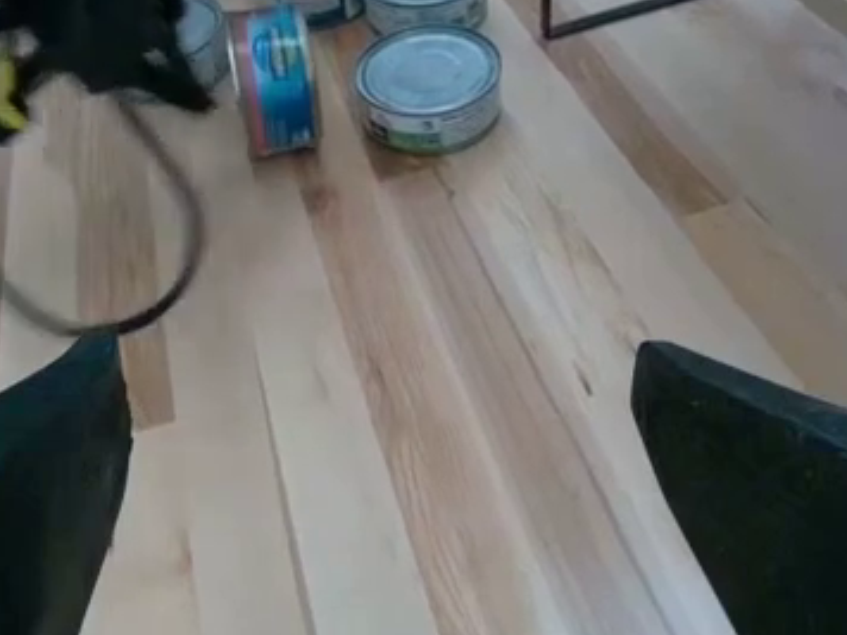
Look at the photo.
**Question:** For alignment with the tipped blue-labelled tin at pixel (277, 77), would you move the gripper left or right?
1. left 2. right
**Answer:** 1. left

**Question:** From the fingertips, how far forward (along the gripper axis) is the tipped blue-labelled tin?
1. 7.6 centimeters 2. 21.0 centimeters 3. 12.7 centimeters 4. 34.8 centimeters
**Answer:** 4. 34.8 centimeters

